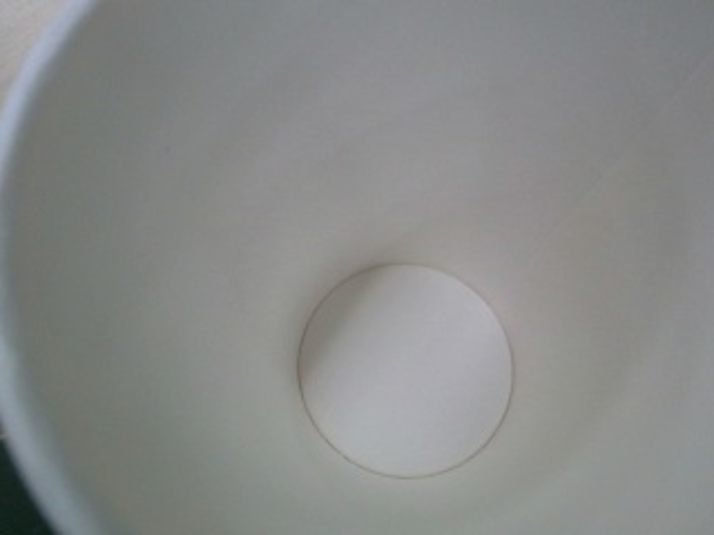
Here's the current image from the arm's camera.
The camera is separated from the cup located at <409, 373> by 143 millimeters.
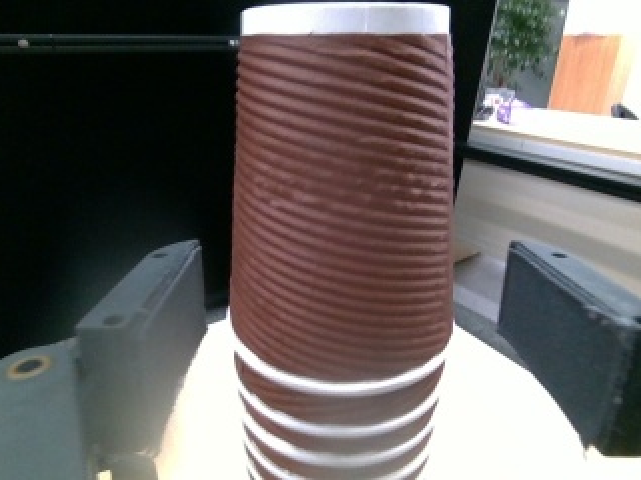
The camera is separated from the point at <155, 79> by 1163 millimeters.
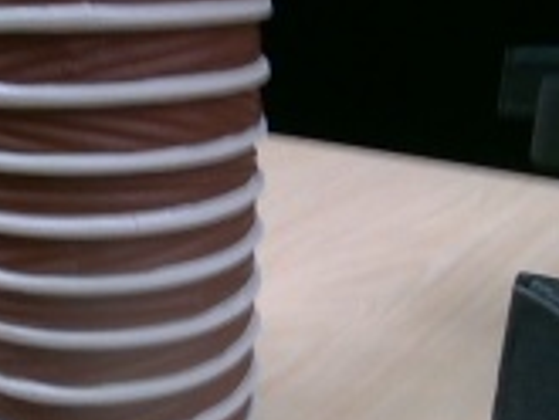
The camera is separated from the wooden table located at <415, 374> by 273 millimeters.
